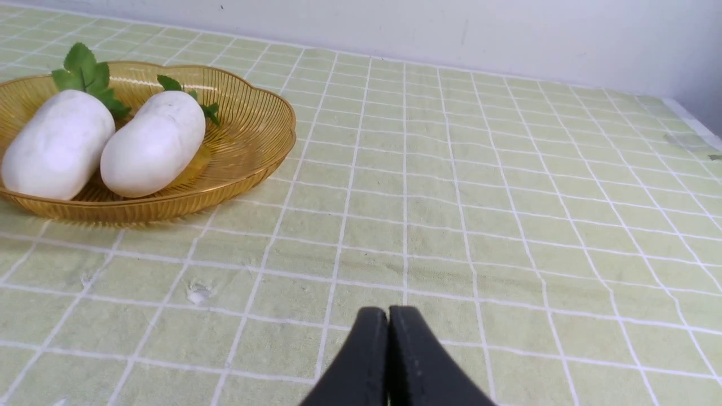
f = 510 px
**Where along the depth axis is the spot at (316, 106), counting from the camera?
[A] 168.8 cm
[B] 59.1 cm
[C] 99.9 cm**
B

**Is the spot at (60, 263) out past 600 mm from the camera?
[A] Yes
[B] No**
B

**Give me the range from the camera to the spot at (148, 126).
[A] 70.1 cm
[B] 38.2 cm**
B

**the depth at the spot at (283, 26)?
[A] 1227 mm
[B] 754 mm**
B

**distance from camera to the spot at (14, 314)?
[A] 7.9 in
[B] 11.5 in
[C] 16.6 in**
B

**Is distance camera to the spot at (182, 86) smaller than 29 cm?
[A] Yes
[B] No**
B

